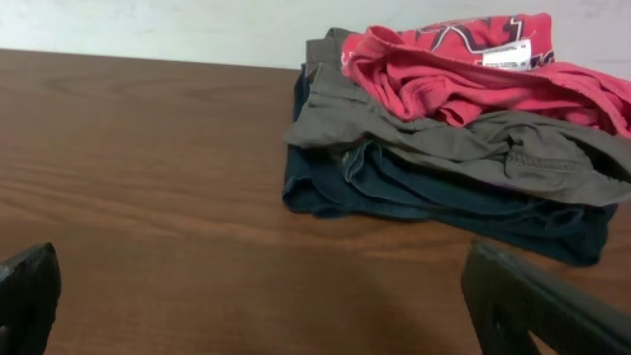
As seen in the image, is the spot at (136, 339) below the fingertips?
Yes.
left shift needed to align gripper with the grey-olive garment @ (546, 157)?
No.
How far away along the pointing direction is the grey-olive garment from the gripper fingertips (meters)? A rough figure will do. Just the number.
0.18
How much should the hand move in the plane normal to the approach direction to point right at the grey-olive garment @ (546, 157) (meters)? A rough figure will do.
0.20 right, 0.07 down
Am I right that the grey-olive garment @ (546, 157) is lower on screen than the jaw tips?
No.
